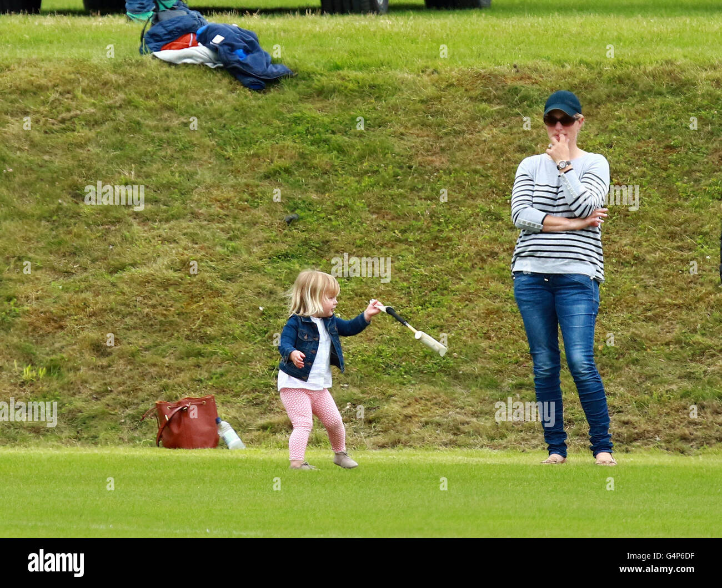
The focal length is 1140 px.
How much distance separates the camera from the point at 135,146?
16.4 metres

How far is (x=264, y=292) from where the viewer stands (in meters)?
14.2

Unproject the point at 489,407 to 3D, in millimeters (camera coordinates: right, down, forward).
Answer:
(1423, 1263, 12609)

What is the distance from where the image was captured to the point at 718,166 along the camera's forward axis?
624 inches

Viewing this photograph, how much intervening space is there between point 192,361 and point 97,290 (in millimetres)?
1841

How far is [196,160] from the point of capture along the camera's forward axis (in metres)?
16.4

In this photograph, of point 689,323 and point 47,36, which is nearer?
point 689,323

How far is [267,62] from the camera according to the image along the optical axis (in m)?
17.8

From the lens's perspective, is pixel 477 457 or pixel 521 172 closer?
pixel 521 172

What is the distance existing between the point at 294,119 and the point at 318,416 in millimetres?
9271

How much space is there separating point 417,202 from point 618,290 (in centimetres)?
315

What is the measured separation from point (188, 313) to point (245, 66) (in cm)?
528

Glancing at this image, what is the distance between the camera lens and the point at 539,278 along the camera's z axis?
8.26 meters

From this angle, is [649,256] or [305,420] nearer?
[305,420]

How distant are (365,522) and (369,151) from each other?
10861 mm

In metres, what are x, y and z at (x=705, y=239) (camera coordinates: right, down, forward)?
(4.46, -0.70, 14.78)

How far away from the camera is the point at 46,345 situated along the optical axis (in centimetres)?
1341

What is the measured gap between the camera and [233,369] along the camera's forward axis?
519 inches

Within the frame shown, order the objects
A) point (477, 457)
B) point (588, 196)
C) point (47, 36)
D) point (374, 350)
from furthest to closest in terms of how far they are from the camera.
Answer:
point (47, 36) > point (374, 350) > point (477, 457) > point (588, 196)

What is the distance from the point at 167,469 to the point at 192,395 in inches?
171

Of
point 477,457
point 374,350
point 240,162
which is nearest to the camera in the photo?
point 477,457

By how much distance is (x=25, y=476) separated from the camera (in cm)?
823

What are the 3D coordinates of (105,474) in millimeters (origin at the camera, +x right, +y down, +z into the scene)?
(-1848, 1307, 8234)
